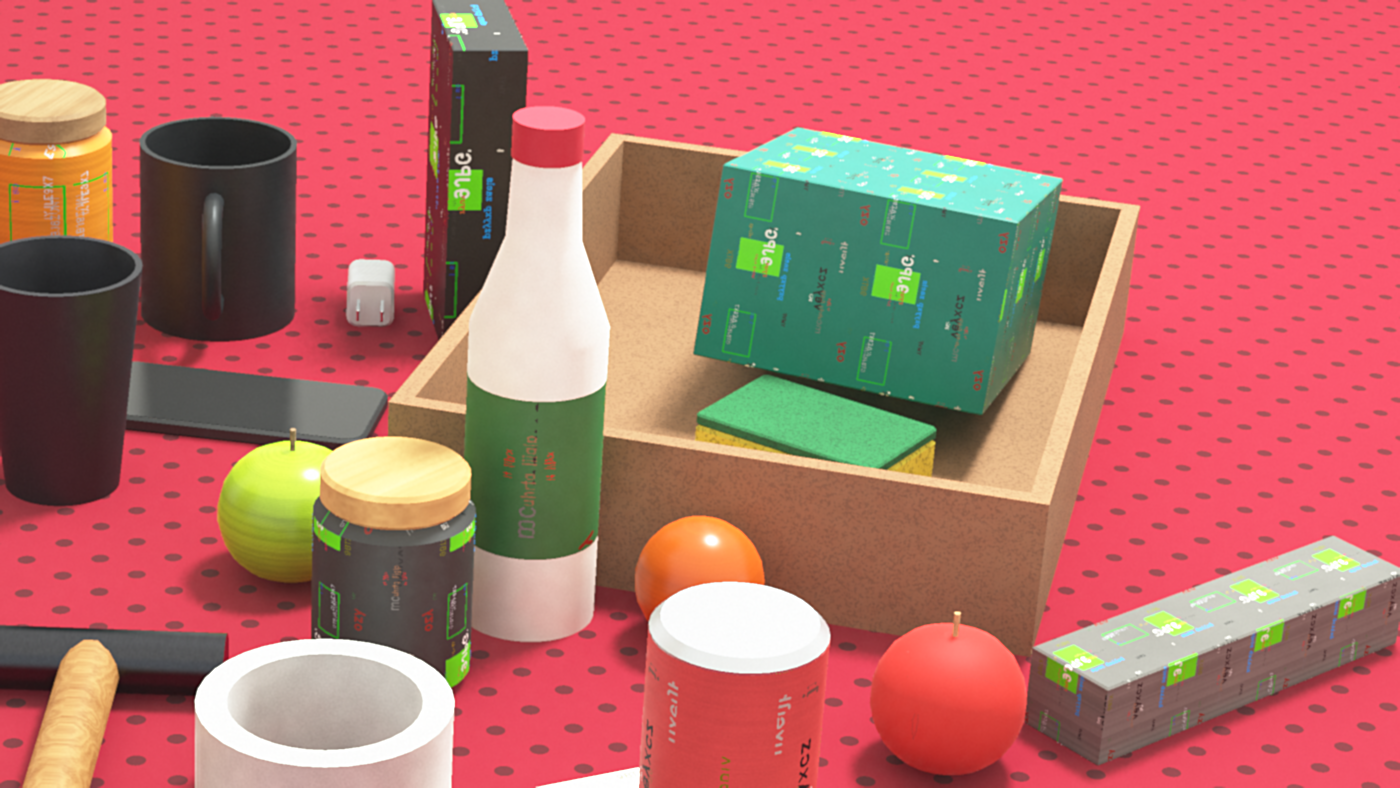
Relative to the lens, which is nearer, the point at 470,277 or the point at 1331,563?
the point at 1331,563

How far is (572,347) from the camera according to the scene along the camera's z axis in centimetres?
130.2

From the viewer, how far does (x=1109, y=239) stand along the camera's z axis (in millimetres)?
1701

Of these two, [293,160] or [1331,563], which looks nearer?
[1331,563]

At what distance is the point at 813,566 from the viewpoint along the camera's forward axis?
137.7 cm

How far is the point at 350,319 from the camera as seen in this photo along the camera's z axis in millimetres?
1662

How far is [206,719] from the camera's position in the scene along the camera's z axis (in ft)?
3.87

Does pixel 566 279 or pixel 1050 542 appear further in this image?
pixel 1050 542

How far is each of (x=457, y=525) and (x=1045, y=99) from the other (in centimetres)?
93.3

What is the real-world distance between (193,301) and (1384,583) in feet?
2.09

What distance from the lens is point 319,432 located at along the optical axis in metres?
1.52

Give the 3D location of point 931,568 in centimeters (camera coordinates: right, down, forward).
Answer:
(10.2, 7.7, 136.4)

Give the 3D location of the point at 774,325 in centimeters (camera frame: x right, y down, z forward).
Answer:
(3.7, -3.4, 153.5)

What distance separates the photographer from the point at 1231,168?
1999 millimetres

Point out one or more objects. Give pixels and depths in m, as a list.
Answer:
- box (1211, 649): 1.309 m

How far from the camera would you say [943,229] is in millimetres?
1506

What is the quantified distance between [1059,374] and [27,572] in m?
0.57

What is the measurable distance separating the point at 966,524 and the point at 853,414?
0.545 feet
